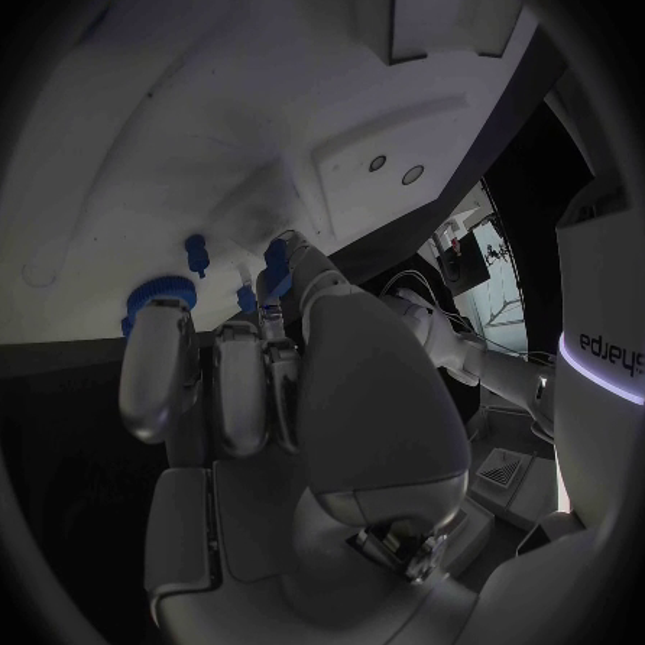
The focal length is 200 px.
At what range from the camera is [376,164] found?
112 mm

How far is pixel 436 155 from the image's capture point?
0.409ft

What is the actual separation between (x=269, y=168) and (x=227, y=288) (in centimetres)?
13.3

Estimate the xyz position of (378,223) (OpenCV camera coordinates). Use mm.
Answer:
(68, -95, 218)

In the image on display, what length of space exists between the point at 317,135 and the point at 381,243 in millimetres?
260

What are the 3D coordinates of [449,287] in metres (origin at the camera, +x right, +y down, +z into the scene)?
(1.135, -0.252, 1.527)

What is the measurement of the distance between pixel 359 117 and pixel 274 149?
0.156ft

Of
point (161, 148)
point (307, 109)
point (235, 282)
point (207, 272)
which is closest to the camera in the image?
point (161, 148)

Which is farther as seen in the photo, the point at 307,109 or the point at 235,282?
the point at 235,282

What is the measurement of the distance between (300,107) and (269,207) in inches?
2.07

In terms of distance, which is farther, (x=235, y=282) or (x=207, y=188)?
(x=235, y=282)

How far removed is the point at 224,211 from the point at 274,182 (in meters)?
0.030

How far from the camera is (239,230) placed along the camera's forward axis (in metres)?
0.112

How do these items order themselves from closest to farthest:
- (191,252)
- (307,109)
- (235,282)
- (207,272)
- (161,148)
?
(161,148) → (307,109) → (191,252) → (207,272) → (235,282)

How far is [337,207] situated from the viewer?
0.144m

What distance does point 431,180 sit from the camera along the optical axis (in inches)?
6.39

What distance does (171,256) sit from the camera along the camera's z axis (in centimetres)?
10.2

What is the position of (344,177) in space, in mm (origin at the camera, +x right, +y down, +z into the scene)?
(15, -76, 113)

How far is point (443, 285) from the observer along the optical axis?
1337 millimetres

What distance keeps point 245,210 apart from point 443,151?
16.2 centimetres

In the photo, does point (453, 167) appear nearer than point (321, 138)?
No

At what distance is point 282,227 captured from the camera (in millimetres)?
134

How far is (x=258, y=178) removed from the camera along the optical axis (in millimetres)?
89
